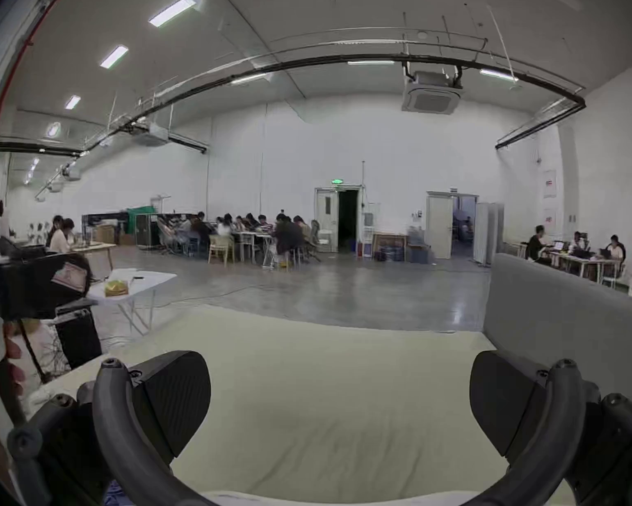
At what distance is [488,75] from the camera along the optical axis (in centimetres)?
391.5

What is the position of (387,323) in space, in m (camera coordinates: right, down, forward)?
(0.812, 0.823, 2.519)

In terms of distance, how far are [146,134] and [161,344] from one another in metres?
6.171

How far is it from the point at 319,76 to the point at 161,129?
15.615ft

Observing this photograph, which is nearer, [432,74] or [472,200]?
[432,74]

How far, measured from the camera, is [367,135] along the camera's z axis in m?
6.720

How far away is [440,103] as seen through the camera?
10.403 feet

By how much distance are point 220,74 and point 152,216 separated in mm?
5064

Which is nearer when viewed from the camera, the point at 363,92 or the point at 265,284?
the point at 265,284

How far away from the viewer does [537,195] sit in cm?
537.2

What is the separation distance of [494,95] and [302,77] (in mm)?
6143

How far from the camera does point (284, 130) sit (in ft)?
24.023

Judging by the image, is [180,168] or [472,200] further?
[180,168]

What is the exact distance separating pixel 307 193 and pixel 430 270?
445.7 cm

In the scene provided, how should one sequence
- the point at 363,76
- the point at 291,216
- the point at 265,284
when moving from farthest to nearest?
the point at 291,216 > the point at 363,76 > the point at 265,284

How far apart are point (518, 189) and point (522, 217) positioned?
963mm

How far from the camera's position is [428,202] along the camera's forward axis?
6572 millimetres

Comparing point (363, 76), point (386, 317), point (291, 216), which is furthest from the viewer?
point (291, 216)

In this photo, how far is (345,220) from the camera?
7540 mm

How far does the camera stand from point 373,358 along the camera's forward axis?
3.389 ft

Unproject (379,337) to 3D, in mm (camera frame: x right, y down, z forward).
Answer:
(359, 488, 1249)

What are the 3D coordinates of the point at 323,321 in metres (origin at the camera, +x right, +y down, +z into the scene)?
(0.081, 0.787, 2.610)

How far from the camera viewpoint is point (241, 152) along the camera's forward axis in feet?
25.569
